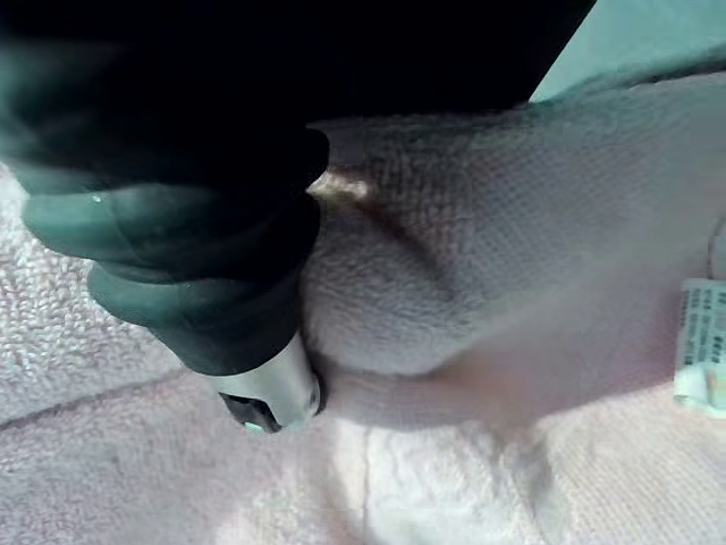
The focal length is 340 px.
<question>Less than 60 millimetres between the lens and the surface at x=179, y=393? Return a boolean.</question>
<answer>false</answer>
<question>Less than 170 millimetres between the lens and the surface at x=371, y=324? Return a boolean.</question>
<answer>true</answer>
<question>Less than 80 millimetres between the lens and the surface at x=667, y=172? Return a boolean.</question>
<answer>false</answer>
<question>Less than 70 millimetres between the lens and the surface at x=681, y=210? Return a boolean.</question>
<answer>false</answer>
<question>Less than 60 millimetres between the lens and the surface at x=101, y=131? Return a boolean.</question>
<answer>true</answer>
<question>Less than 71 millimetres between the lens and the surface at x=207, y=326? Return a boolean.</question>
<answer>true</answer>
